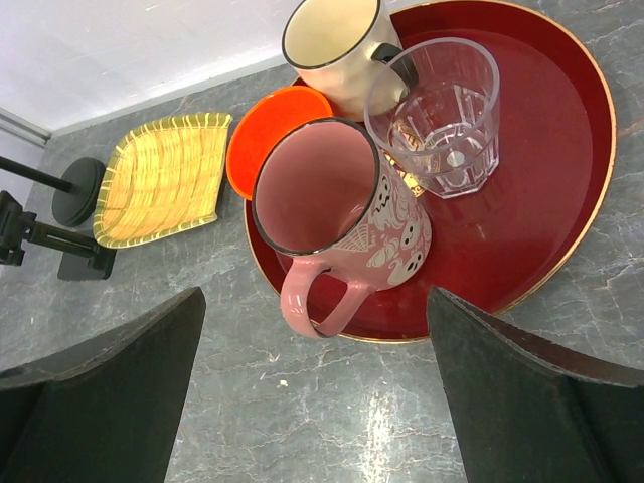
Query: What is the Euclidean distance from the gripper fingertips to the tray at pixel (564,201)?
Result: 213 mm
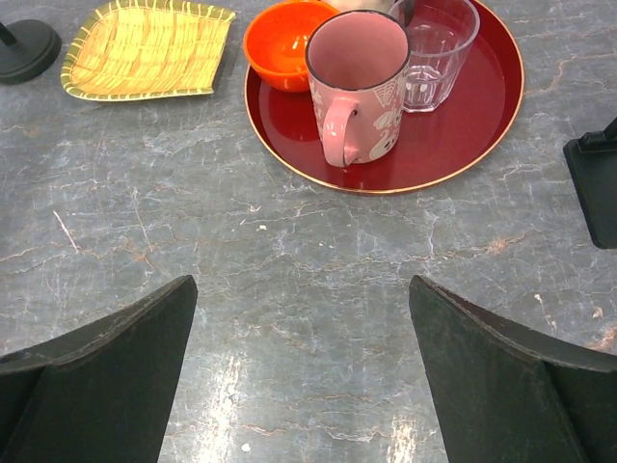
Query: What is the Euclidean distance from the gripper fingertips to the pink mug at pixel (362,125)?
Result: 221 mm
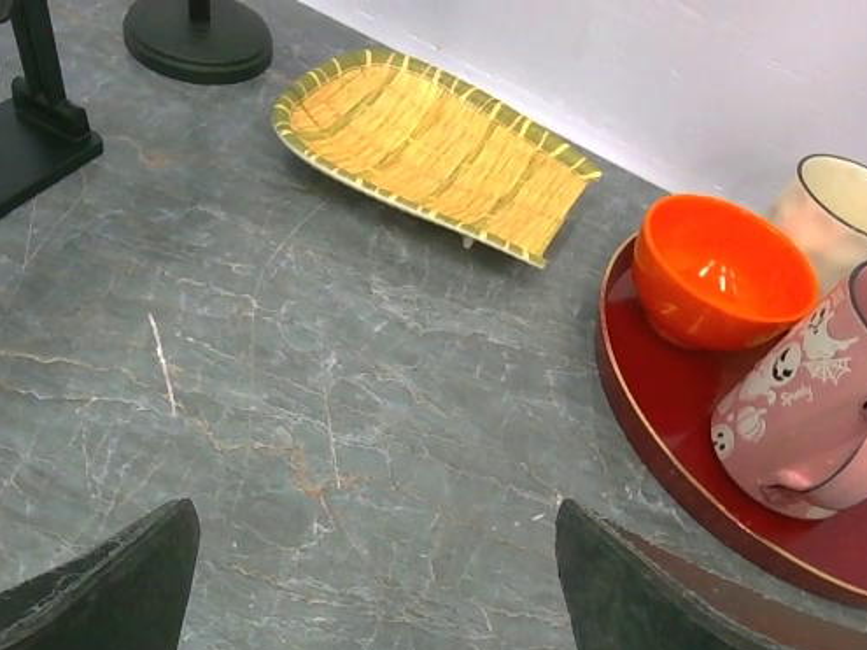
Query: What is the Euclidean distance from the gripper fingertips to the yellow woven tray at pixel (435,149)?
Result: 417 mm
